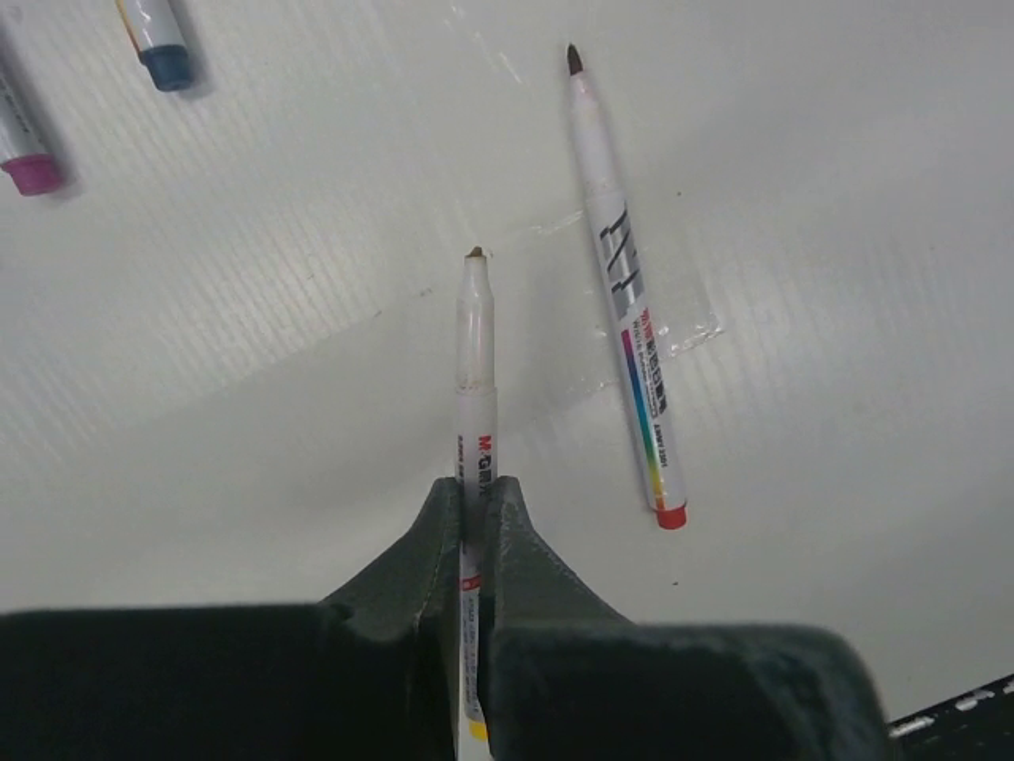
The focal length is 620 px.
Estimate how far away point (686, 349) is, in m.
0.175
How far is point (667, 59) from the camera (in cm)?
15.3
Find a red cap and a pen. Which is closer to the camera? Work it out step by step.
Red cap: at (670, 519), depth ≈ 18.5 cm
Pen: at (604, 194), depth ≈ 15.8 cm
Comparison: 15.8 < 18.5
Answer: pen
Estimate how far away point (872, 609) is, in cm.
20.7
